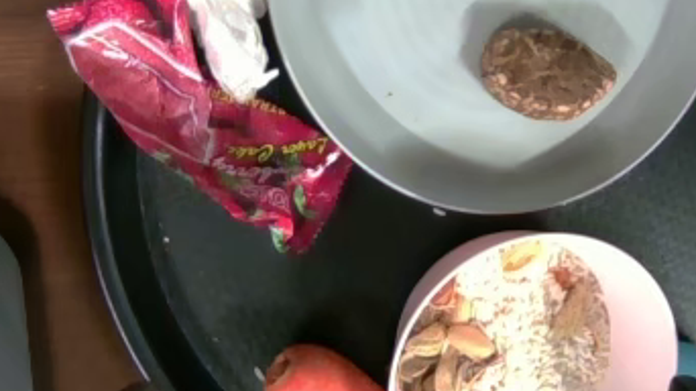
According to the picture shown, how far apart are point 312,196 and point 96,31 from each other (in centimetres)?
9.7

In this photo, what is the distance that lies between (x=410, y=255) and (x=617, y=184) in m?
0.100

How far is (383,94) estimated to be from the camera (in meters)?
0.267

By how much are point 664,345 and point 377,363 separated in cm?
12.2

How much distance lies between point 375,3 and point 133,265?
13.8 centimetres

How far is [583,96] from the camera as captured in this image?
25.0 centimetres

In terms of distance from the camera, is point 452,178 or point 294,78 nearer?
point 294,78

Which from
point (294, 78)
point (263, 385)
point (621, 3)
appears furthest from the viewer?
point (263, 385)

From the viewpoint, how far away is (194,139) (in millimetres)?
247

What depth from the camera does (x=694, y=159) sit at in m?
0.289

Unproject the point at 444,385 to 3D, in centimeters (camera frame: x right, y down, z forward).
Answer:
(3.9, 7.6, 26.5)

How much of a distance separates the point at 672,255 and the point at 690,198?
0.028 meters

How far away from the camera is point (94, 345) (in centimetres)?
28.2

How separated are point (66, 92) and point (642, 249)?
25.4 centimetres

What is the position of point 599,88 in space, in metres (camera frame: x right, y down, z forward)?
(0.099, -0.042, 0.250)

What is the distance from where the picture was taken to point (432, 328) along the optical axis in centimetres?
26.9

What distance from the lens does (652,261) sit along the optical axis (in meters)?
0.298

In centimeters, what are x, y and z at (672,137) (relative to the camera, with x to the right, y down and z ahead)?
(14.8, -2.6, 28.6)

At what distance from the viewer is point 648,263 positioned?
29.8 cm

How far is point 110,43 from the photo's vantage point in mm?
219

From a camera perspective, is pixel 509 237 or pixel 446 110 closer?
pixel 509 237

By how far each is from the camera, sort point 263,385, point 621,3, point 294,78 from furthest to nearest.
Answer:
point 263,385 > point 621,3 > point 294,78

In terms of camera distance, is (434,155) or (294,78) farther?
(434,155)
